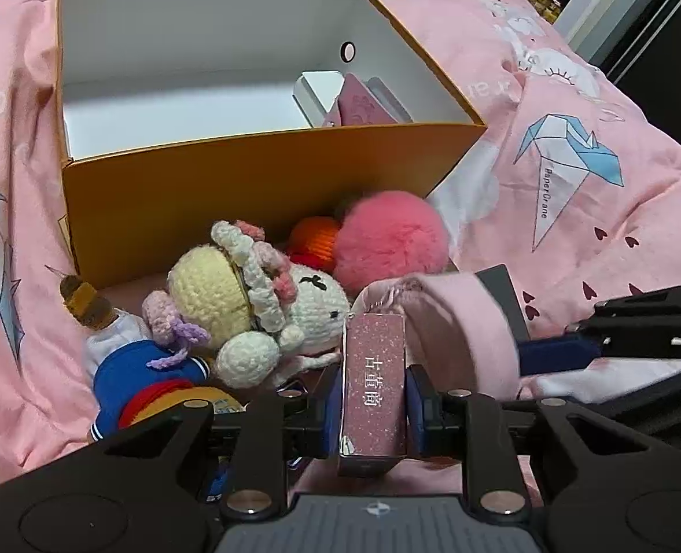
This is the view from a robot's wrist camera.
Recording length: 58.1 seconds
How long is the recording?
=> 58.1 seconds
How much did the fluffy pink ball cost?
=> The photo doesn't show its price, so I can't tell.
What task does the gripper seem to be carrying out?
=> It seems to be moving a small pink box into or out of a larger container.
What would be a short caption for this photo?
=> Gripper holding a small box over plush toys
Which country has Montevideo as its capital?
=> Uruguay
Between the point at pixel (144,378) and the pink pom-pom at pixel (391,240), which is further from where the shot was taken?
=> pink pom-pom
